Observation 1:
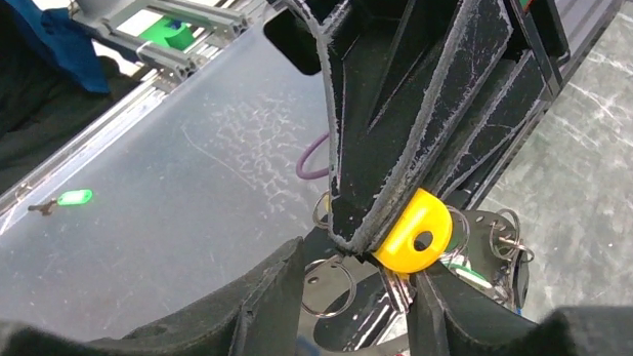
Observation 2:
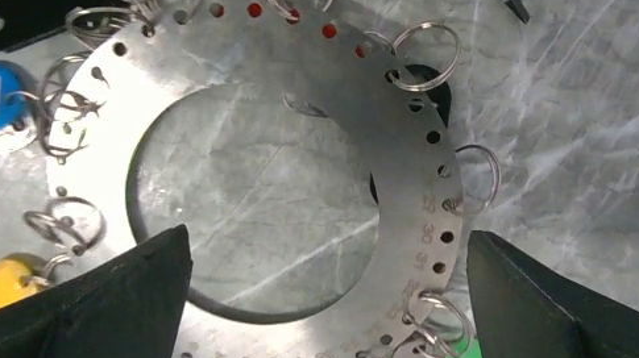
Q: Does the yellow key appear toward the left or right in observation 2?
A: Left.
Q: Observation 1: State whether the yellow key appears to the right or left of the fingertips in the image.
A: Right.
